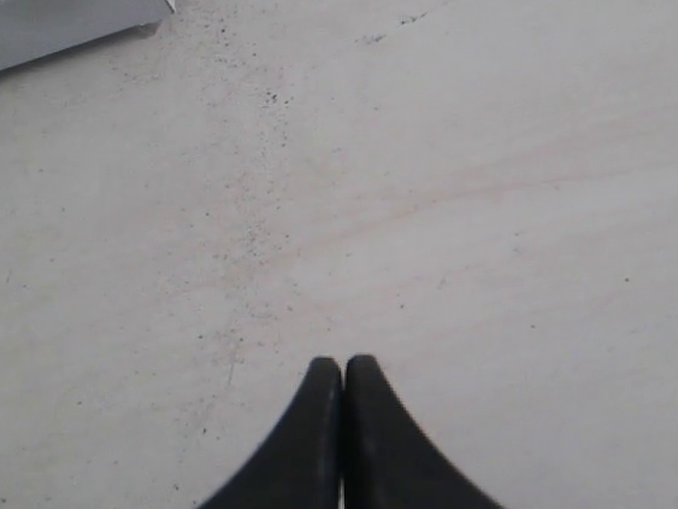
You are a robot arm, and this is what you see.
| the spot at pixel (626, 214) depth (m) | 0.19 |
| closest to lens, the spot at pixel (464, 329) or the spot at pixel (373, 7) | spot at pixel (464, 329) |
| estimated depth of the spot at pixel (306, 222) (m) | 0.21 |
